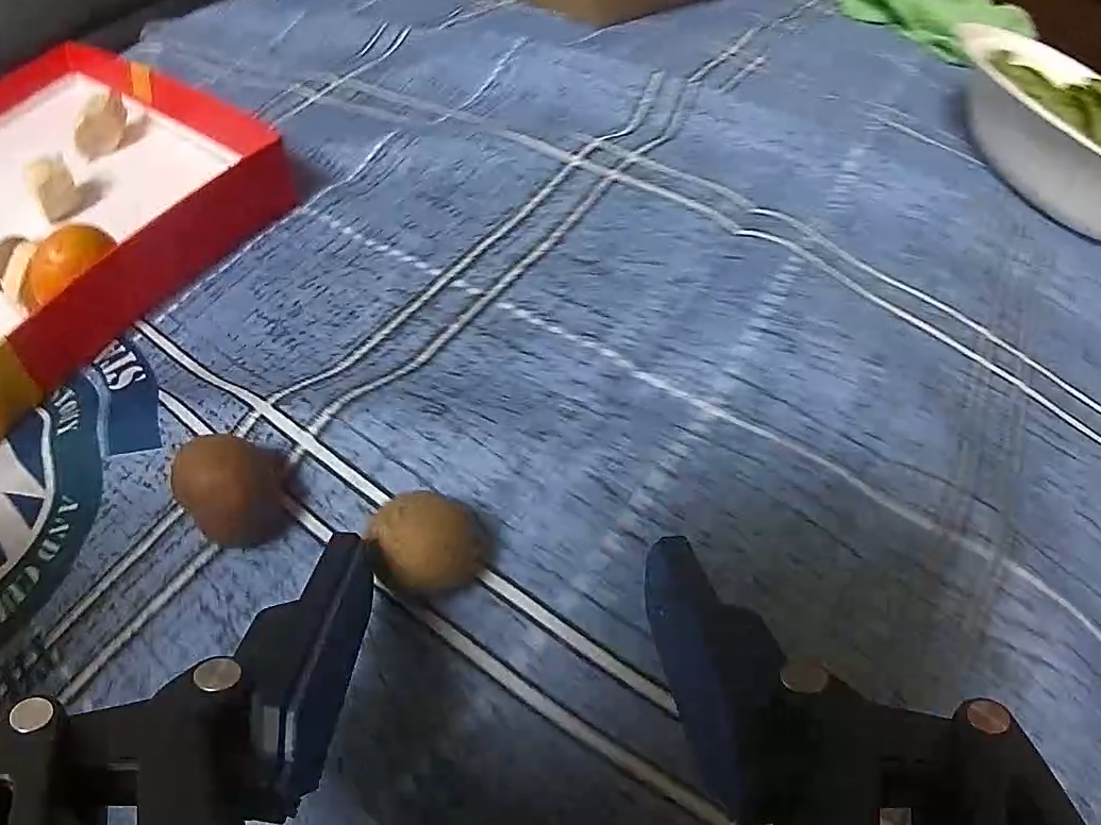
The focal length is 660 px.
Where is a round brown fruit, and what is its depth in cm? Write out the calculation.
Location: (429, 539)
Opposite edges: (406, 492), (447, 591)
Size in the image = sqrt((447 - 406)^2 + (591 - 492)^2) = 107 px
Actual size: about 2.1 cm
Depth = focal length * actual size / size in the image = 660 * 2.1 / 107 = 13.0 cm
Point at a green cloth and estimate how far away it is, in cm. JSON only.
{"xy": [926, 12], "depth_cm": 32.0}
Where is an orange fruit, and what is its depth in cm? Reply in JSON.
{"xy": [68, 251], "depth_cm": 16.7}
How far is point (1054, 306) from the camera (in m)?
0.176
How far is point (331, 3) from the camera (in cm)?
36.1
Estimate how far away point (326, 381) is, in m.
0.168
